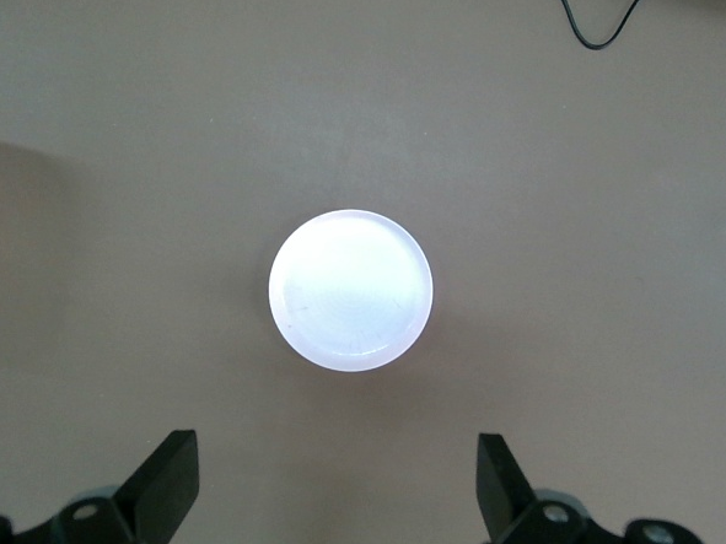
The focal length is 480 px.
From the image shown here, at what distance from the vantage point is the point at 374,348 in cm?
56.2

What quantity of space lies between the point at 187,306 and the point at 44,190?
20.7 centimetres

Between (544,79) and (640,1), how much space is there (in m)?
0.13

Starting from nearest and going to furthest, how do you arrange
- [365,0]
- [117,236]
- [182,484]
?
[182,484], [365,0], [117,236]

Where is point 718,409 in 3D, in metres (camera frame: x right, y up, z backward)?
(0.438, -0.170, -0.571)

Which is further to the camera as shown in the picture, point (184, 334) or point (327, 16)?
point (184, 334)

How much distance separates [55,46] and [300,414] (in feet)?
1.64

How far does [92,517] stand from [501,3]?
22.91 inches

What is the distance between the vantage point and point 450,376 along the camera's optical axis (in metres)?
0.57

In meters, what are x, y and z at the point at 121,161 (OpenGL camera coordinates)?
(-0.275, 0.126, -0.543)

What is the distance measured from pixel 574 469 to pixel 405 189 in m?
0.40

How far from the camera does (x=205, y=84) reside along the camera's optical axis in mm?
532

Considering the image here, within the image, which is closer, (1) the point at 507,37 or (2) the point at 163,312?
(1) the point at 507,37

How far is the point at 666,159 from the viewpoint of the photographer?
1.756ft

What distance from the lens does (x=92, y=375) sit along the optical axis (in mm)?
573

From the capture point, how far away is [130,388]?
57.5cm

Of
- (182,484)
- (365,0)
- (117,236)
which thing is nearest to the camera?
(182,484)

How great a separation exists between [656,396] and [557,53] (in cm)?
42.4

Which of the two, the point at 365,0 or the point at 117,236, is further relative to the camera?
the point at 117,236

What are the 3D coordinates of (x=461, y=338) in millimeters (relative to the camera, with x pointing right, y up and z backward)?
(117, -79, -563)

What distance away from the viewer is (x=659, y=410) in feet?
1.87

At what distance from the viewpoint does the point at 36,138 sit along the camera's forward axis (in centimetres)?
54.1

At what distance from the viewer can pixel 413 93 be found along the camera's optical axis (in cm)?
53.0
